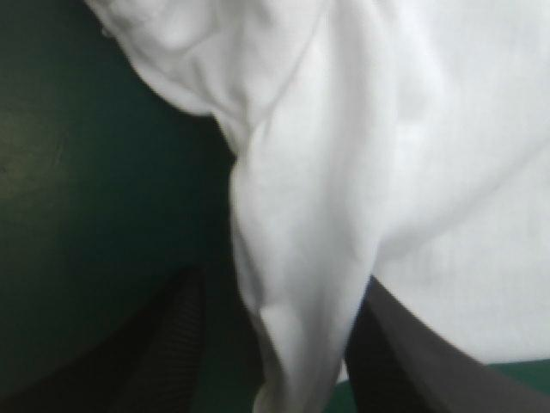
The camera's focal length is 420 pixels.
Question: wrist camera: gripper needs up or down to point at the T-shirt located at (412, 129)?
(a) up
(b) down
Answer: a

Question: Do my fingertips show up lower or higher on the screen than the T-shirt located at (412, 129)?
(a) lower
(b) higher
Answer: a

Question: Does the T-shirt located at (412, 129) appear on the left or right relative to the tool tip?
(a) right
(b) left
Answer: a

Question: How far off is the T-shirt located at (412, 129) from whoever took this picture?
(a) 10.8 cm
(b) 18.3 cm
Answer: a

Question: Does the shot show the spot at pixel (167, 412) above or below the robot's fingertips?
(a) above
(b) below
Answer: b

